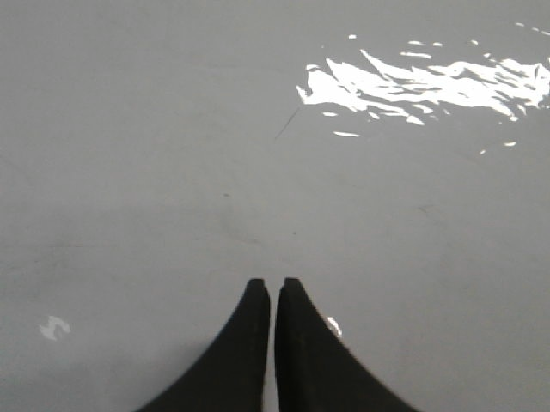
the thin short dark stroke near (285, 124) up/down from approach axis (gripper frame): Up 4 centimetres.
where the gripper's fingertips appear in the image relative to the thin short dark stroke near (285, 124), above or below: Below.
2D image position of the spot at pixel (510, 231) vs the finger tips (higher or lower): Higher.
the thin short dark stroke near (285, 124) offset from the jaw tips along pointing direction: 7 centimetres.
